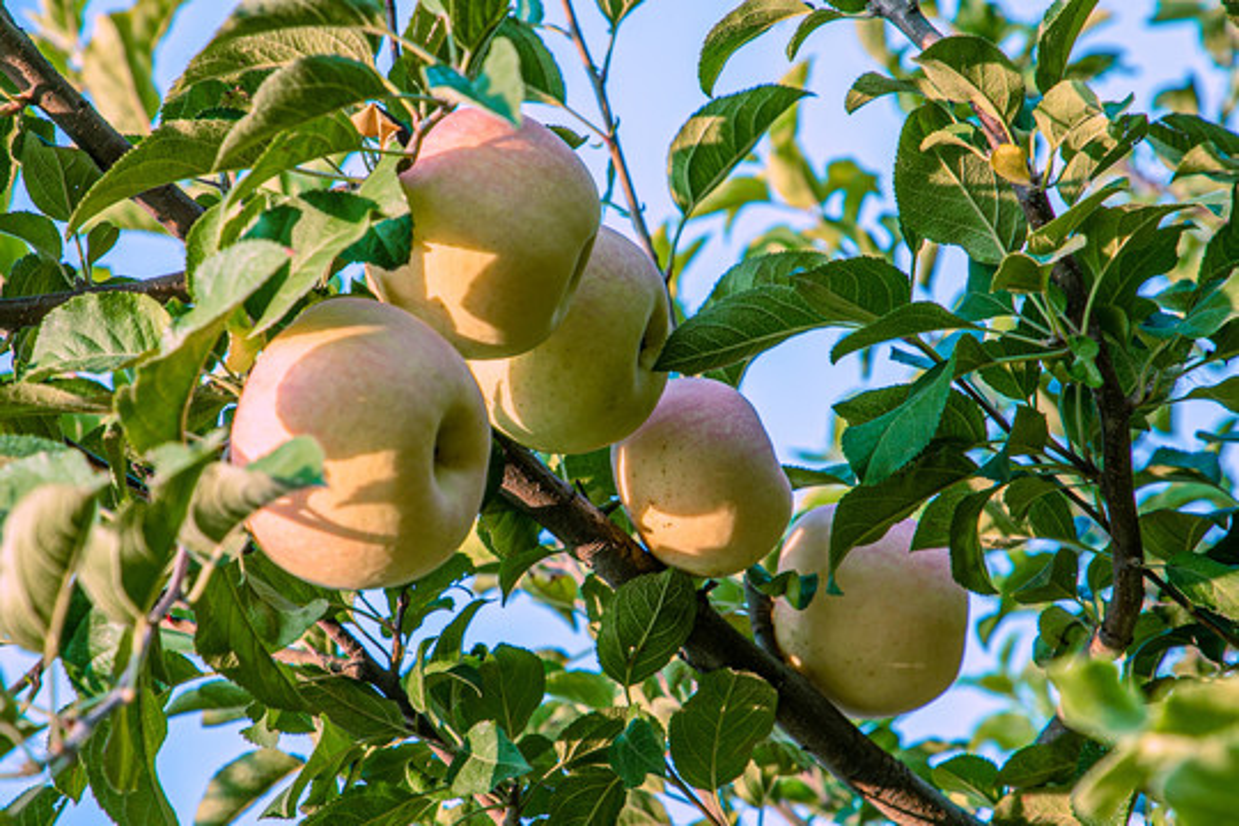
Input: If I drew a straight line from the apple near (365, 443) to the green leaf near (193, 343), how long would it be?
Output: 5.6 centimeters.
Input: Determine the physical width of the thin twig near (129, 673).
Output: 0.4 centimeters.
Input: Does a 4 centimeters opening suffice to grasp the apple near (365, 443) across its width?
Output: No.
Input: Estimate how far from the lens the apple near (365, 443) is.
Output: 53.6 centimeters.
